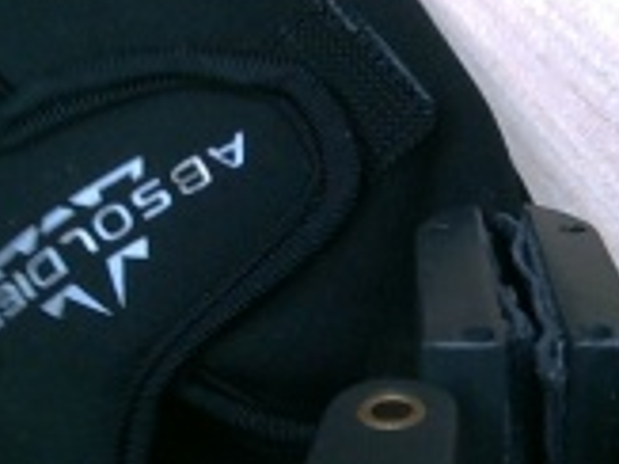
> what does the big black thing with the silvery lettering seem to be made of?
fabric, maybe neoprene
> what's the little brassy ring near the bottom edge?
a metal eyelet
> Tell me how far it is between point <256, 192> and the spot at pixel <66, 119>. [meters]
0.029 metres
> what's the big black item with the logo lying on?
a pale, light-coloured surface
